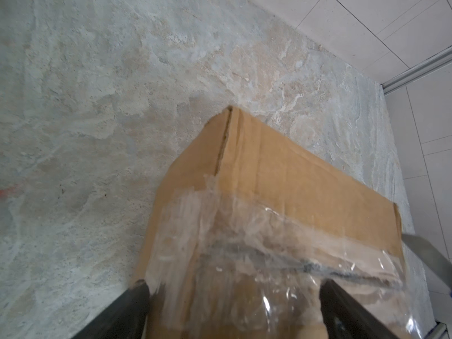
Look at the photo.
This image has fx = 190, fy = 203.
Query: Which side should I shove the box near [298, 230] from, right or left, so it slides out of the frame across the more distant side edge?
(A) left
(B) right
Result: B
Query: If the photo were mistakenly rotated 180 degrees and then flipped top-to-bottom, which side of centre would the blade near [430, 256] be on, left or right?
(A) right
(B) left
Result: B
